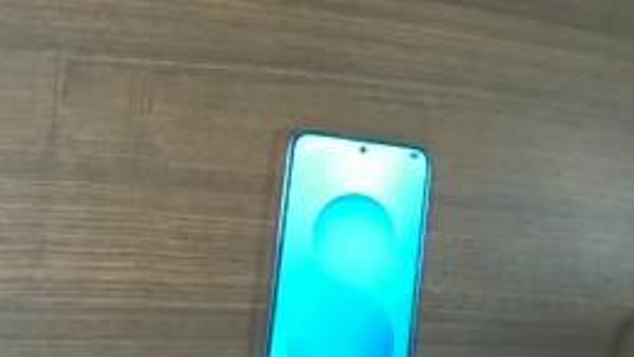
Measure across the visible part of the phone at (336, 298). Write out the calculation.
Actual size ≈ 6.8 cm
Opposite edges: (272, 292), (413, 307)
Size in pixels = √((413 − 272)² + (307 − 292)²) = 142 px
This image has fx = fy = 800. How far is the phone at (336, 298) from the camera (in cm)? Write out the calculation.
Distance = focal length × actual size ÷ size in pixels = 800 × 6.8 ÷ 142 = 38.3 cm
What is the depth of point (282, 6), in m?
0.375
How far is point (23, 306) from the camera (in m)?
0.329
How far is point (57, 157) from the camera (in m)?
0.337
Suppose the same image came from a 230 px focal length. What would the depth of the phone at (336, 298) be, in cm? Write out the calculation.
Distance = focal length × actual size ÷ size in pixels = 230 × 6.8 ÷ 142 = 11.0 cm
